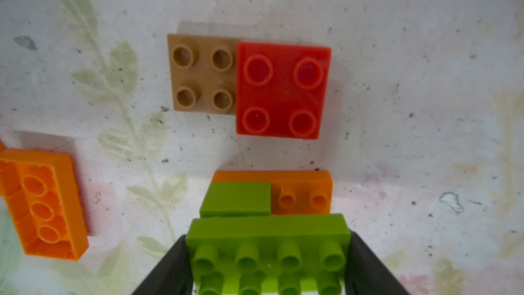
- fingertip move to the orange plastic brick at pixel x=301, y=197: right by 18 millimeters, up by 3 millimeters, forward by 23 millimeters
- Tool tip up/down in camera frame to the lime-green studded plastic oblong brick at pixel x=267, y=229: up
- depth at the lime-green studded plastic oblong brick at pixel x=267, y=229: 86 millimeters
